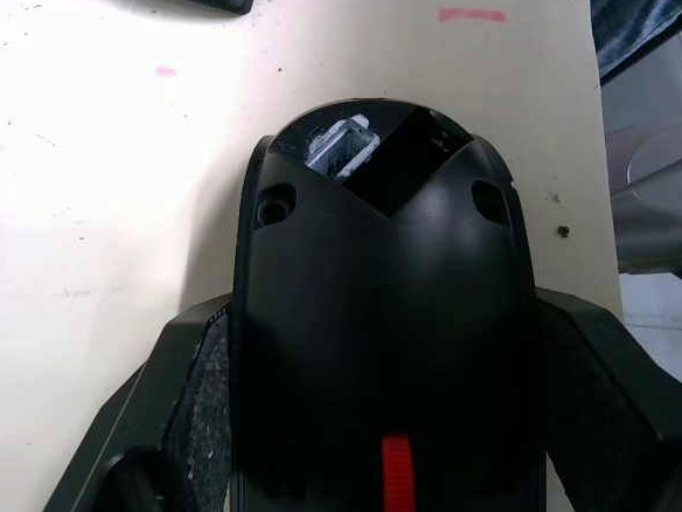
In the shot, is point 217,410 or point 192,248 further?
point 192,248

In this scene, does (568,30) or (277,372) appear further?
(568,30)

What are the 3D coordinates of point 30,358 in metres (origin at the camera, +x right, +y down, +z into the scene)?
(-0.063, 0.021, 0.092)

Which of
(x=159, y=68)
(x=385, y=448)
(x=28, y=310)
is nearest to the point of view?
(x=385, y=448)

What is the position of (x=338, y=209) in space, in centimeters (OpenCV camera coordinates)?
(-0.1, -0.8, 8.2)

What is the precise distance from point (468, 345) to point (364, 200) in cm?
3.1

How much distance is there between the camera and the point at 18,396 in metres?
0.089

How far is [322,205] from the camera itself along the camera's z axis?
8.3cm

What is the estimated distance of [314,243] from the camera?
3.18 inches

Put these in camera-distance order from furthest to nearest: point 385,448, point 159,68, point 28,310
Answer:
point 159,68 > point 28,310 > point 385,448

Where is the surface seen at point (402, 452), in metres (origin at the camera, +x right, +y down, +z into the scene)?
(0.009, 0.030, 0.070)

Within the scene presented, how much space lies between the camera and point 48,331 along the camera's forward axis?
0.308ft

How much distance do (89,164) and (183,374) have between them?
0.230ft

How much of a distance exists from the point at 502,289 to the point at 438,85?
68 mm

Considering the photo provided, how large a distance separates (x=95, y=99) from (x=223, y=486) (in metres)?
0.096

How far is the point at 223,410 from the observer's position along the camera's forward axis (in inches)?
2.90

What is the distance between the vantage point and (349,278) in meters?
0.079

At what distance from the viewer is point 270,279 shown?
8.0 cm

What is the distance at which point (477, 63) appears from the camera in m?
0.129

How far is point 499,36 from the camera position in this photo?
0.133 meters

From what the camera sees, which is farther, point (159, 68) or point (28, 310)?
point (159, 68)

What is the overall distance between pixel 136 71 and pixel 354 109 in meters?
0.061

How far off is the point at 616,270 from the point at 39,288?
13.3 centimetres
